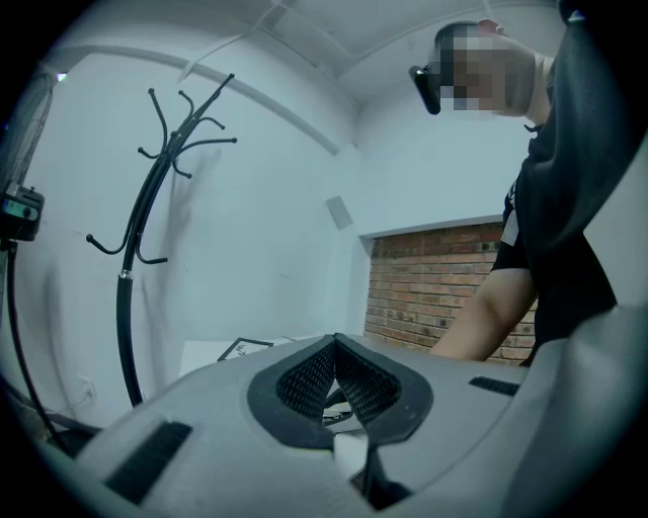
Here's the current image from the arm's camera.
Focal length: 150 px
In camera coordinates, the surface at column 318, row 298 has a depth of 0.96 m.
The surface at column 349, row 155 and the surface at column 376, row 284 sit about 1.00 m from each other.
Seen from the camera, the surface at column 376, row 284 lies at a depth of 1.02 m.
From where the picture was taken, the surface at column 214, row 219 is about 0.58 m away.
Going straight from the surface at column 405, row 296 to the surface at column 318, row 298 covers 0.54 m.
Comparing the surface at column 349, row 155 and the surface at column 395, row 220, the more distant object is the surface at column 349, row 155.
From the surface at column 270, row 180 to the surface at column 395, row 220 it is 0.76 m.
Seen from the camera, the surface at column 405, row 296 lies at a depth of 0.85 m.
